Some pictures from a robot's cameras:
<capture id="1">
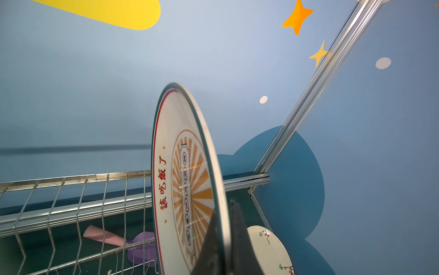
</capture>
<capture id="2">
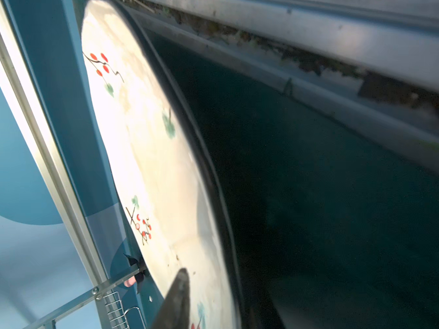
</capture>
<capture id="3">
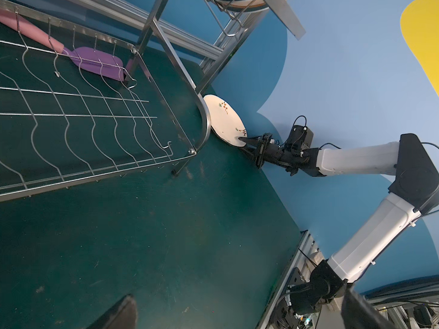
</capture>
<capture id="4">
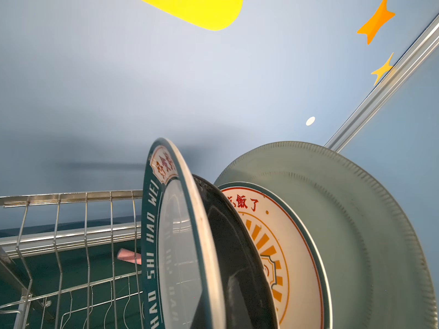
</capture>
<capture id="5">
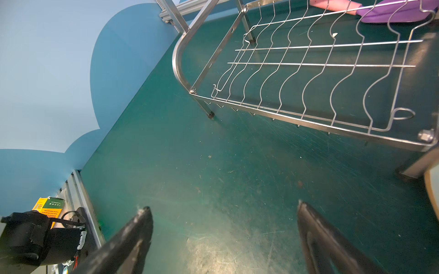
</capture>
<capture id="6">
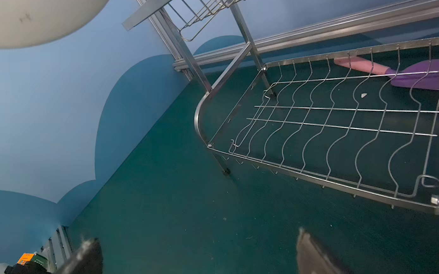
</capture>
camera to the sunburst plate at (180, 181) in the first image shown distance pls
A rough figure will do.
Around 17cm.
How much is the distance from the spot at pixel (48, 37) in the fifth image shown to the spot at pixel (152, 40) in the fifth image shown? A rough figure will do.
32cm or so.
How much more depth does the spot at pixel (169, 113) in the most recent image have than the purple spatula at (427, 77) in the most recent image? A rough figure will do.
My estimate is 44cm.
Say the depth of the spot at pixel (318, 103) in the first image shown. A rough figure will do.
Close to 50cm.
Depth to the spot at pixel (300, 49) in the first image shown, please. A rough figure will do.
It's roughly 41cm from the lens.
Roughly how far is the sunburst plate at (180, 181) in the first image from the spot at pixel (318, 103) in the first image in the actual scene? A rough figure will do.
Looks like 51cm.
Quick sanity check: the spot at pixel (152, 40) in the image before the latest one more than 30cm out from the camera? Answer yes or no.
yes
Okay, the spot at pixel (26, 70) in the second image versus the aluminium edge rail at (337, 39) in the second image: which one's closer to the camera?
The aluminium edge rail at (337, 39) in the second image is in front.
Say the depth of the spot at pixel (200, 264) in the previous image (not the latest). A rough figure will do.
Close to 23cm.
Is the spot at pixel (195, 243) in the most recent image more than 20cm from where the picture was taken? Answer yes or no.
yes
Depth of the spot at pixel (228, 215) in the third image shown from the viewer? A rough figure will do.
About 49cm from the camera.
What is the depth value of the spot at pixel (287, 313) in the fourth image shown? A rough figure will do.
About 14cm from the camera.
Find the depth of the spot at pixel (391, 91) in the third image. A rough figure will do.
About 55cm from the camera.
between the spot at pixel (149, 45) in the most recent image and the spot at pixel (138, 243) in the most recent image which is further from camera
The spot at pixel (149, 45) in the most recent image is further.
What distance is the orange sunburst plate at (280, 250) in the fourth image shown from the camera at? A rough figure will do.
16cm.
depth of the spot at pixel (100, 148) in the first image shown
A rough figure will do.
It's roughly 35cm from the lens.
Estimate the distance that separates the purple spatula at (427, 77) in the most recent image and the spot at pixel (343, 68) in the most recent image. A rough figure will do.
Approximately 15cm.
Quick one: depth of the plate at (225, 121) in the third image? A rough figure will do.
Estimated at 71cm.
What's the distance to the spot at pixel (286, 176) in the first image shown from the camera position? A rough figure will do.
Depth: 60cm.
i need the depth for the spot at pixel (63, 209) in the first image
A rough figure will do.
37cm.
